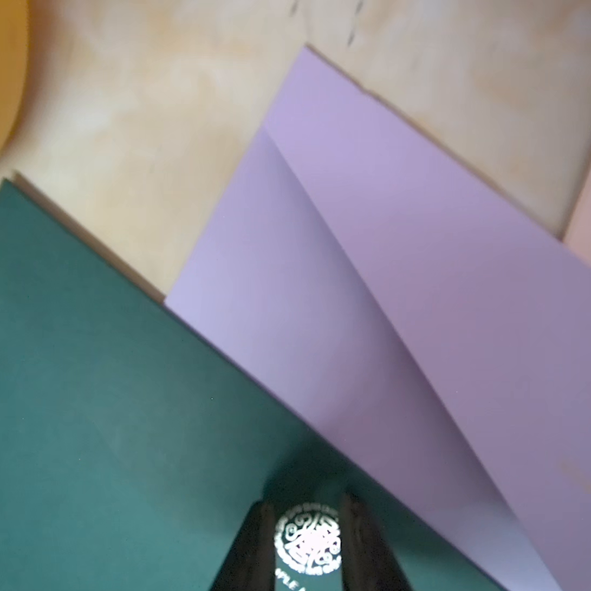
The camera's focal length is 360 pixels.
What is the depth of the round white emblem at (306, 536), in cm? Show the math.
Actual size ≈ 1.7 cm
Opposite edges: (306, 503), (308, 575)
Size in the image = √((308 - 306)² + (575 - 503)²) = 72 px
Depth = focal length · actual size / size in the image = 360 · 1.7 / 72 = 8.5 cm
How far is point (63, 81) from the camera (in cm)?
8.0
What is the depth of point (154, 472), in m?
0.099
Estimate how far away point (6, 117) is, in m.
0.077
